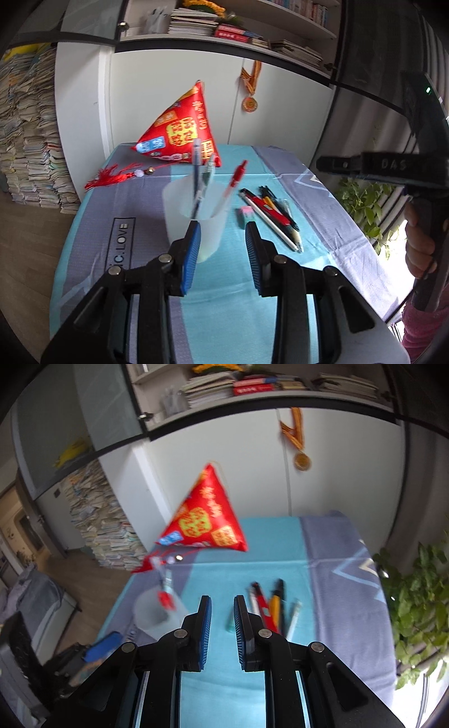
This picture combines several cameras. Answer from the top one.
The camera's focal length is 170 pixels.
How far into the scene is the blue pen at (196, 170), counting from the camera (inches)?
Around 8.0 inches.
Based on this photo, what's the distance between the red triangular pillow at (179, 135) and the small pink-green eraser at (247, 214) (inches)?
Around 8.0 inches.
What is the depth value of the medal at (249, 104) (inches)?
Around 25.7 inches.
need distance the blue pen at (196, 170) to the red tassel at (112, 178)
In inches, please.
Around 8.7 inches.
Depth to the red tassel at (112, 178), please. In inches, please.
Around 11.8 inches.
Please determine how far apart the medal at (249, 104) and the red-capped pen at (233, 182) are. In inches, please.
Around 22.9 inches.
camera to the red triangular pillow at (179, 135) distance pls
In inches, please.
Around 13.1 inches.
Measure how far point (343, 232) and the translucent white cup at (194, 213) are from each other. In inches, please.
Around 12.3 inches.
